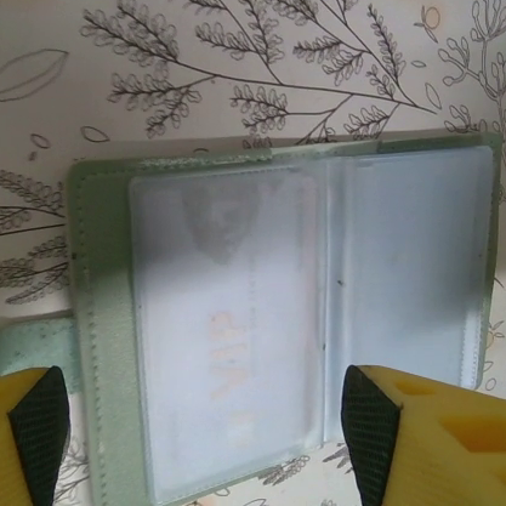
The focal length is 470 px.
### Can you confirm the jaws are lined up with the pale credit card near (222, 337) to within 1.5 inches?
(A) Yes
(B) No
(A)

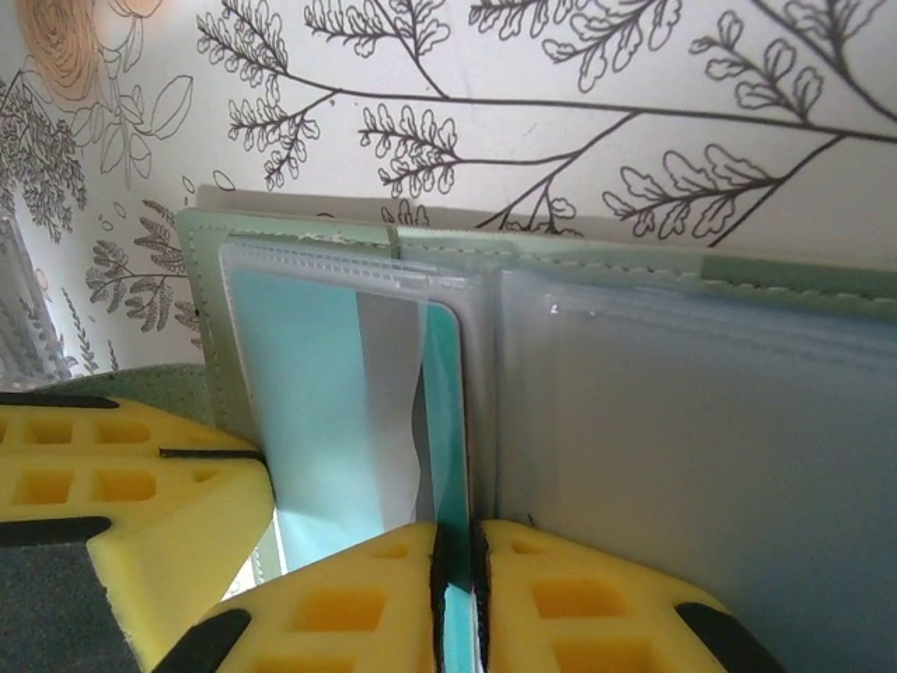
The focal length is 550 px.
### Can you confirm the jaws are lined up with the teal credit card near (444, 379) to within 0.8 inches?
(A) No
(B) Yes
(A)

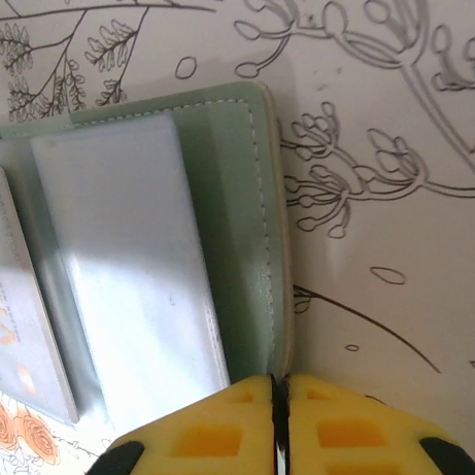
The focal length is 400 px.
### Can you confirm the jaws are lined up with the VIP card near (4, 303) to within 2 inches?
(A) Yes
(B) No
(B)

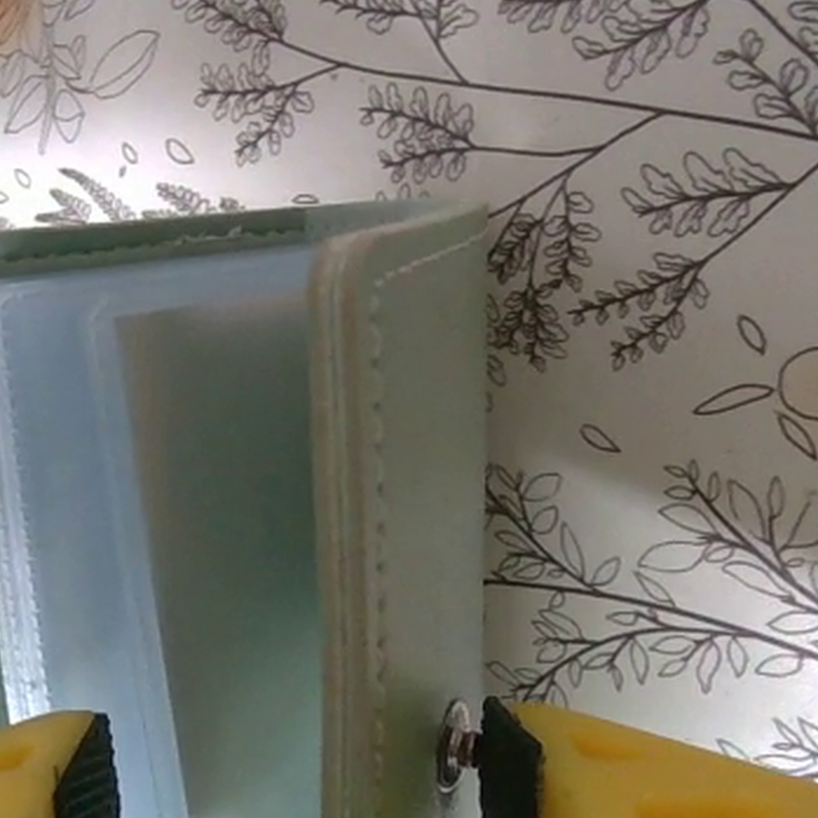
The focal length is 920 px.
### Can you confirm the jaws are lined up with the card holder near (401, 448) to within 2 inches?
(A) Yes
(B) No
(A)

